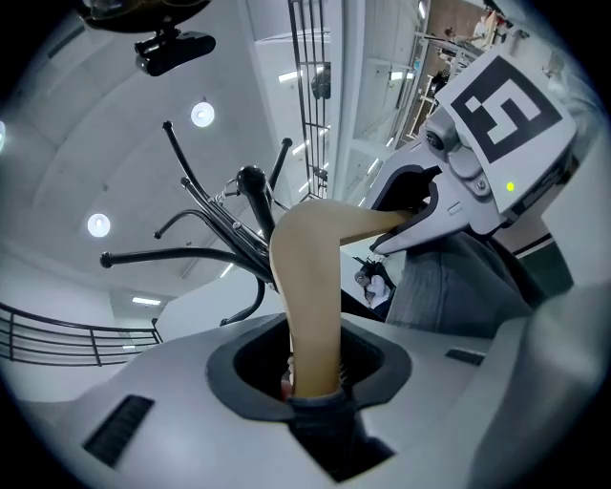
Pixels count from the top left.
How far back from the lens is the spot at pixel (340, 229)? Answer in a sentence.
The range from the camera to the spot at pixel (340, 229) is 11.1 centimeters.
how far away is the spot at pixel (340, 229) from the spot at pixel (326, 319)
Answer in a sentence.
The Euclidean distance from the spot at pixel (326, 319) to the spot at pixel (340, 229) measures 6.6 centimeters.
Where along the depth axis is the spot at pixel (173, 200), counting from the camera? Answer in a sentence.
The spot at pixel (173, 200) is at a depth of 330.6 centimeters.
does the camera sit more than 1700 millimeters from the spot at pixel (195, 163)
yes
